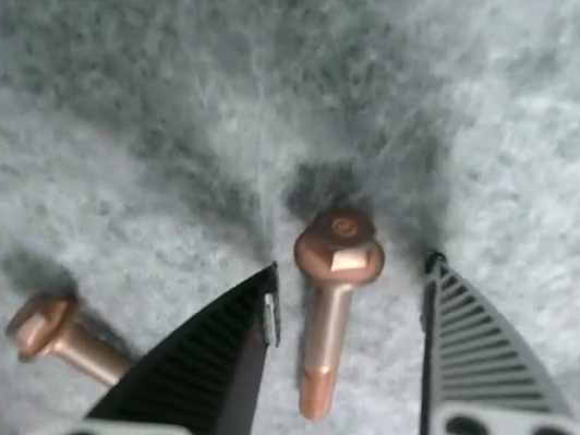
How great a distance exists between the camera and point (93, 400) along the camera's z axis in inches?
6.38

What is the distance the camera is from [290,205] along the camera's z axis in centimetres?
11.2

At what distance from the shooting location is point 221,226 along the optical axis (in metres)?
0.118

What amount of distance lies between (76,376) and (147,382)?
0.079 metres

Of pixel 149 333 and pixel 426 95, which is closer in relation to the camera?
pixel 426 95

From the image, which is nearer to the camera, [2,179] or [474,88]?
[474,88]

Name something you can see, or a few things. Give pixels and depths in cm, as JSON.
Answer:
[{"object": "copper bolt", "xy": [327, 306], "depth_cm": 11.3}]

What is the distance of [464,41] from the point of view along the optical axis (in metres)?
0.089

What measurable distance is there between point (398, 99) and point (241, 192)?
0.040m

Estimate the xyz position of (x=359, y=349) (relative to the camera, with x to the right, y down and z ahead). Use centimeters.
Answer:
(1.9, 3.6, 13.7)

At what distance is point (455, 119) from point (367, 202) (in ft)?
0.084

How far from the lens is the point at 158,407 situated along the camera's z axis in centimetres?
8.5

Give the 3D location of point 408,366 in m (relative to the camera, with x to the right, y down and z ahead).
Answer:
(0.033, 0.042, 0.138)

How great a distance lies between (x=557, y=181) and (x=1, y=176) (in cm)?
12.3

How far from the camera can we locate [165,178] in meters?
0.112

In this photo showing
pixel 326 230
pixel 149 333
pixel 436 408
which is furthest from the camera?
pixel 149 333

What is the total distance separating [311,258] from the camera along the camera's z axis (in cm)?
10.1

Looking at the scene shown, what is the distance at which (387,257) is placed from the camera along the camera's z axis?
11.8 cm
